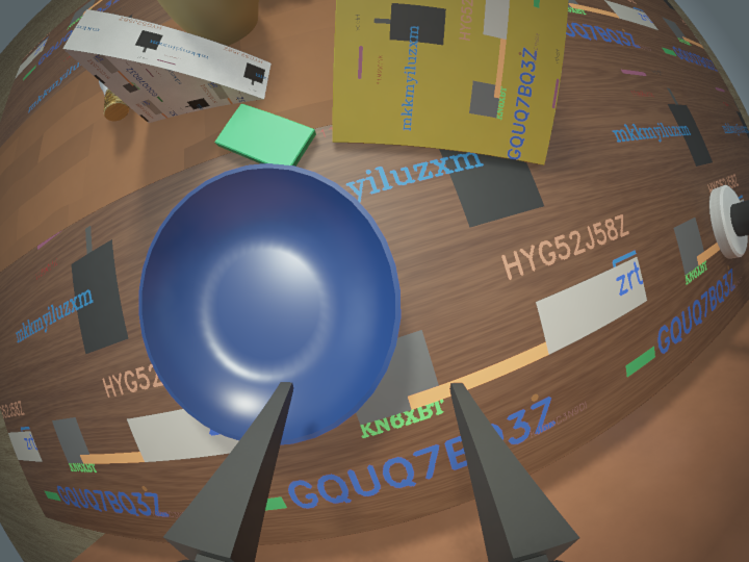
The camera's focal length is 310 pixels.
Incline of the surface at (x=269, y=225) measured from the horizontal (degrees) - 23 degrees
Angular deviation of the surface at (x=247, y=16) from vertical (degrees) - 13 degrees
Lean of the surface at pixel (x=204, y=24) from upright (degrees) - 9 degrees
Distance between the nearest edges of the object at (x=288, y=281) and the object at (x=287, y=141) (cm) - 2cm
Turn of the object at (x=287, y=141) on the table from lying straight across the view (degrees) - 27 degrees
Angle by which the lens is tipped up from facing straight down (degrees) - 4 degrees
